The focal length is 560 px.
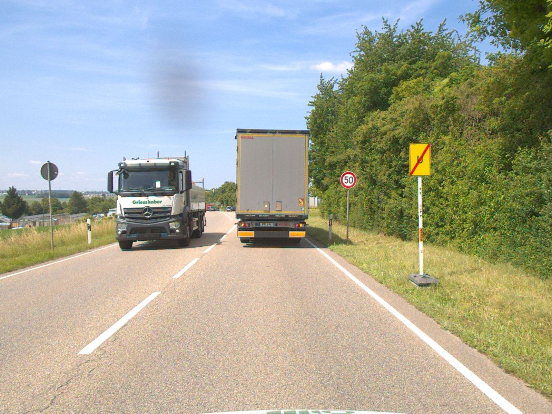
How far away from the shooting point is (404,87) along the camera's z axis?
37.3m

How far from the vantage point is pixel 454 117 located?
19978mm

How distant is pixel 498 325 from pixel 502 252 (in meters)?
6.28

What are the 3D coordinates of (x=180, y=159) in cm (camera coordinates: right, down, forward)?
(-386, -184, 2247)

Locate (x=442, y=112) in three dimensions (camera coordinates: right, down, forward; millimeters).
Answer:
(5584, -2999, 18572)

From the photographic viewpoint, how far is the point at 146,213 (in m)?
20.4

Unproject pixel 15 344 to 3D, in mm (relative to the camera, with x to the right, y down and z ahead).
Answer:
(-2985, 1497, 6422)

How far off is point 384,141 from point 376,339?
673 inches

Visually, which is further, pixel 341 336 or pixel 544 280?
pixel 544 280

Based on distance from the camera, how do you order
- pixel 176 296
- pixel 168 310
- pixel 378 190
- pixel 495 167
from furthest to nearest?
pixel 378 190
pixel 495 167
pixel 176 296
pixel 168 310

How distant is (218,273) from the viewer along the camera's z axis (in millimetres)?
12388

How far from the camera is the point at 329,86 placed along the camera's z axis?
50102mm

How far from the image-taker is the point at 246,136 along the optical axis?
61.8ft

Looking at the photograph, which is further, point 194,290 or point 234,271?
point 234,271

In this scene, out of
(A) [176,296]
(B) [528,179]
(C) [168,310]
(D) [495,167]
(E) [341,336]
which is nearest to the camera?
(E) [341,336]

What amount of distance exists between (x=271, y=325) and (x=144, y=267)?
757cm

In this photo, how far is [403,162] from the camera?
72.4 feet

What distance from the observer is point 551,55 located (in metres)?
11.4

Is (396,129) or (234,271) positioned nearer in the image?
(234,271)

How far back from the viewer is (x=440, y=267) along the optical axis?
12173 millimetres

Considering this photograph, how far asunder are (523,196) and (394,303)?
486 centimetres

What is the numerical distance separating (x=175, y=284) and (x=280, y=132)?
30.4 feet

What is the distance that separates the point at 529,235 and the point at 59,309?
926 centimetres
